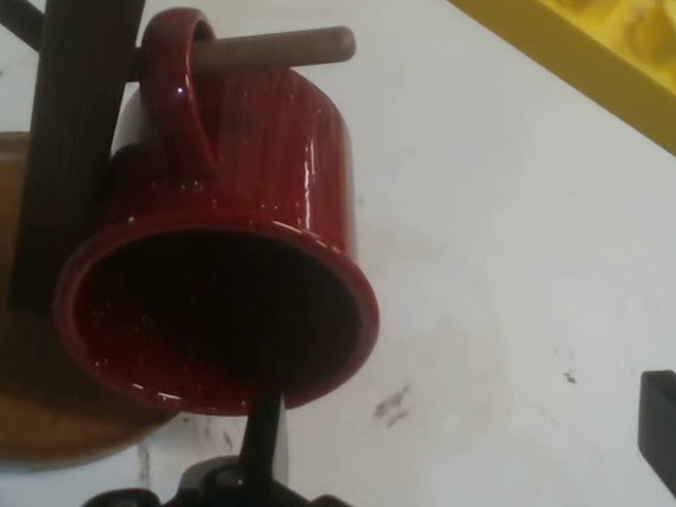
the point at (351,255) camera distance (m): 0.238
the point at (90,435) camera distance (m): 0.286
the point at (607,40) camera distance (m): 0.834
the point at (403,248) camera distance (m): 0.422
